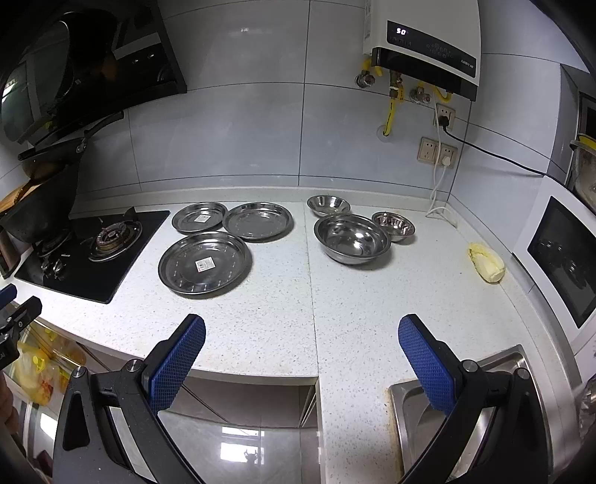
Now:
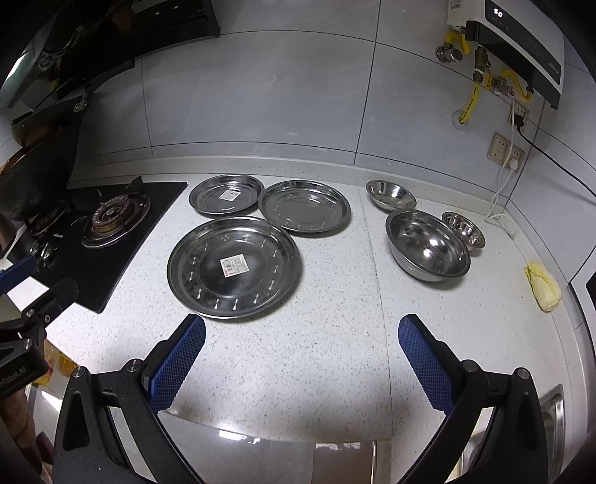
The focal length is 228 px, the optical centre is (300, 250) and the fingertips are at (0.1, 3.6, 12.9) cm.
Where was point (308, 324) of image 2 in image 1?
[255, 296]
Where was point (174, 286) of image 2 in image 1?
[164, 280]
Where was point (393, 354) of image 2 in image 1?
[319, 315]
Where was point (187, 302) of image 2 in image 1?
[173, 289]
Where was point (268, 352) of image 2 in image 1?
[226, 315]
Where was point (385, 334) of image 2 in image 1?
[311, 302]
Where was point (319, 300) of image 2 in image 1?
[263, 282]
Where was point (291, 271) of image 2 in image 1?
[244, 265]
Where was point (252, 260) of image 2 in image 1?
[217, 260]
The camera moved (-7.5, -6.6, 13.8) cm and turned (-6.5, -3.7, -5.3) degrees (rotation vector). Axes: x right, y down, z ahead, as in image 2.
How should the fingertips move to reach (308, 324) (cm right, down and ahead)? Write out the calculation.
Same point in image 1: (255, 296)
Lens distortion: small
Corrected for the turn = (255, 296) rotated by (6.5, 3.7, 5.3) degrees = (268, 266)
Disparity in y = 266 − 324 = -58 px
Pixels from centre = 266 − 250 = 16 px
Depth = (focal length × move down − pixels from centre × move ahead) ÷ disparity = (228 × (-6.6) − 16 × 13.8) ÷ (-58) = (-1504.8 − 220.8) ÷ (-58) = -1725.6 ÷ (-58) = 29.8 cm
Right of the camera ≈ 1.2 cm
Down from the camera ≈ 9.9 cm
Offset = (right, down, depth) − fingertips = (1.2, 9.9, 29.8) − (0.1, 3.6, 12.9) = (1.1, 6.3, 16.9) cm
Would the fingertips close on that exact spot? no
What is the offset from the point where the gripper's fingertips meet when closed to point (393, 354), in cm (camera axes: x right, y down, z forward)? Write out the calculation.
Same point in image 1: (319, 315)
Lens distortion: too large to triangulate
Depth by eye ≈ 26.5 cm
Right of the camera ≈ 12.6 cm
Down from the camera ≈ 14.0 cm
Offset = (right, down, depth) − fingertips = (12.6, 14.0, 26.5) − (0.1, 3.6, 12.9) = (12.5, 10.4, 13.6) cm
Would the fingertips close on that exact spot? no
